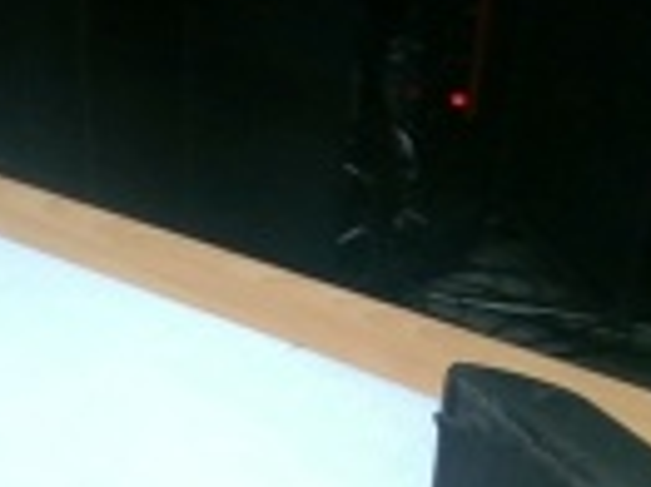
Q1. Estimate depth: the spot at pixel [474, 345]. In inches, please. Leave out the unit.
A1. 21.1

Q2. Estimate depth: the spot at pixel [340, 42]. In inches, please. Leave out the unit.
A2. 65.5

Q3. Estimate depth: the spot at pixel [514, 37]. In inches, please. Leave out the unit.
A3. 84.3

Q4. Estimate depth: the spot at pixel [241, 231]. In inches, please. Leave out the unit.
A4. 71.0

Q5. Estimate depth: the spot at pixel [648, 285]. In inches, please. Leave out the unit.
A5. 74.2

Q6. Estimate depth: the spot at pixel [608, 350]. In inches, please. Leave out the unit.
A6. 79.2

